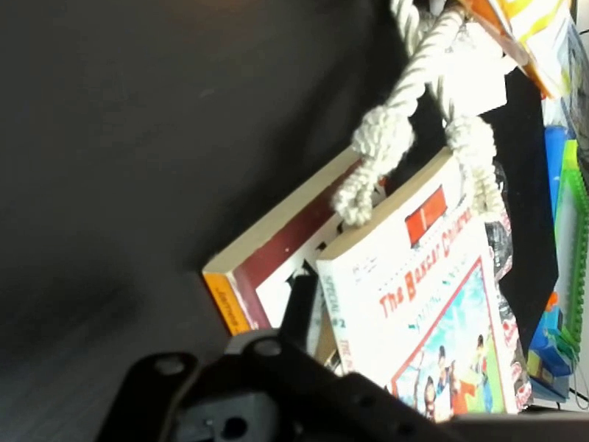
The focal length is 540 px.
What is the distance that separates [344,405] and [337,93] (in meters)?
0.18

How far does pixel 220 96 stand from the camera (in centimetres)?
18.8

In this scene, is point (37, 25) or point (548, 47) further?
point (548, 47)

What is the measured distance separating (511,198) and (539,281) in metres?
0.12

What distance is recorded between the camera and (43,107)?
0.14 metres

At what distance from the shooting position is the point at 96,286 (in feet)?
0.50

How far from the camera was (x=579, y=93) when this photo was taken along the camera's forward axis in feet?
2.91

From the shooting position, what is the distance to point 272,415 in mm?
116

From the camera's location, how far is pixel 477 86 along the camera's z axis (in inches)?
14.51

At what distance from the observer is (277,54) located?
0.690 feet

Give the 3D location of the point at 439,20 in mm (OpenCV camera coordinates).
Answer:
(69, -95, 253)

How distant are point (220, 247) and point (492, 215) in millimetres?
126

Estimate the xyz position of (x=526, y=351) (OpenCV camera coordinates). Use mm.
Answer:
(209, 118, 463)

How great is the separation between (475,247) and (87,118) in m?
0.18

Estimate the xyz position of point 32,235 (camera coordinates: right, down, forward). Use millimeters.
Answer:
(-63, 4, 141)

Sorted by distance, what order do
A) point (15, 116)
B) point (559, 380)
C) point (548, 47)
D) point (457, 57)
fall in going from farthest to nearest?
point (559, 380)
point (457, 57)
point (548, 47)
point (15, 116)

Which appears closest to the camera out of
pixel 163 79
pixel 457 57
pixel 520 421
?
pixel 520 421

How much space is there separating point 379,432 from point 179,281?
0.348 feet

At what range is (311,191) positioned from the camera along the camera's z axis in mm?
213

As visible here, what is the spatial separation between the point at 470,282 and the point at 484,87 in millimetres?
188

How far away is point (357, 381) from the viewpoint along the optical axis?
9.5 centimetres

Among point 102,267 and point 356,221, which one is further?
point 356,221

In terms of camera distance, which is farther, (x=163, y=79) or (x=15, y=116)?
(x=163, y=79)
